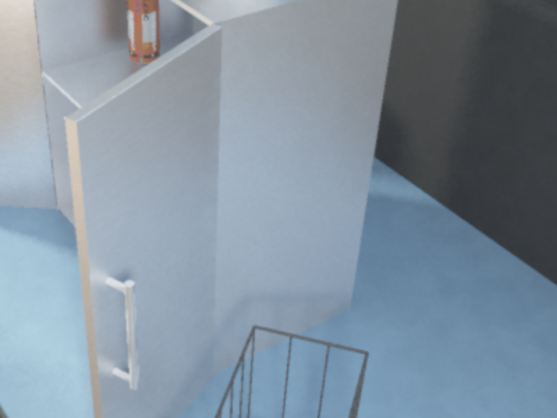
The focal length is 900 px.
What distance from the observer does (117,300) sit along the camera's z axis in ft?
3.35

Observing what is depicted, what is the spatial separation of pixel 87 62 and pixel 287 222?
0.51m

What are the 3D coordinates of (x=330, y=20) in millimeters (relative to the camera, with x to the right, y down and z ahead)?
(63, -233, 1139)

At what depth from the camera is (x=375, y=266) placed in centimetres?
161.0

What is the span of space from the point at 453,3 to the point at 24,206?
0.86m

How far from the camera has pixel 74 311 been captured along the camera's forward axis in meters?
1.47

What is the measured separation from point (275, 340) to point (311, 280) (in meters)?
0.12

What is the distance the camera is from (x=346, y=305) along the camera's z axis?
1.50 meters

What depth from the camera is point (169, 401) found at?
1.25 meters

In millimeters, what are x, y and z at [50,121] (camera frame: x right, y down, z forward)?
(-401, -153, 1572)

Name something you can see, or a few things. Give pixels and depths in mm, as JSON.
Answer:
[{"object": "can", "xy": [142, 22], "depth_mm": 1497}]

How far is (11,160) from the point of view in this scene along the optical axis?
162.0 cm

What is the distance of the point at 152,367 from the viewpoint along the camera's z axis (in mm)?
1162

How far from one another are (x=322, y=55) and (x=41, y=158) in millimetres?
673

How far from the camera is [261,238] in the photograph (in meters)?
1.27
